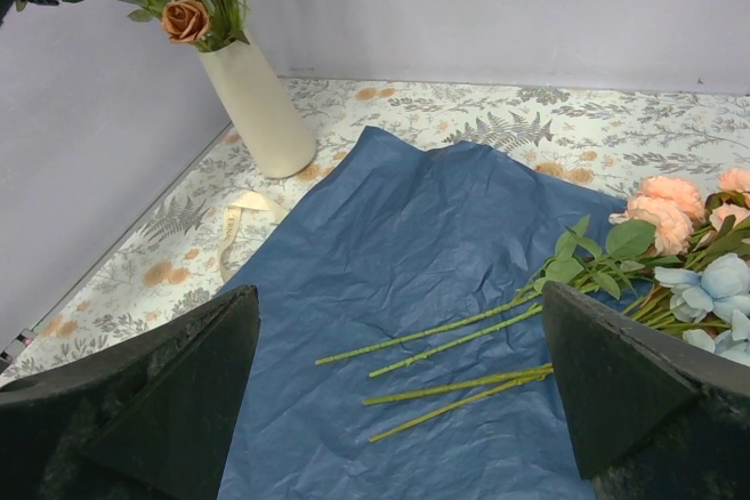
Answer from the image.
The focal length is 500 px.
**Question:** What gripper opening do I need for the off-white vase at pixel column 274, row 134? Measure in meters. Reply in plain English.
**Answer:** The span of the off-white vase at pixel column 274, row 134 from edge to edge is 0.088 m.

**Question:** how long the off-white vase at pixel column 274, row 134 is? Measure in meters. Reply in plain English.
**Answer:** Taking its longest dimension, the off-white vase at pixel column 274, row 134 measures about 0.208 m.

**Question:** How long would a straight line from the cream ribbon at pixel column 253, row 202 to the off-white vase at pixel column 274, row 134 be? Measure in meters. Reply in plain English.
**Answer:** The direct distance between the cream ribbon at pixel column 253, row 202 and the off-white vase at pixel column 274, row 134 works out to 0.109 m.

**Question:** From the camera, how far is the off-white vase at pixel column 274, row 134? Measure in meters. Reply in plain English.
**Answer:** The distance between the lens and the off-white vase at pixel column 274, row 134 is 0.712 m.

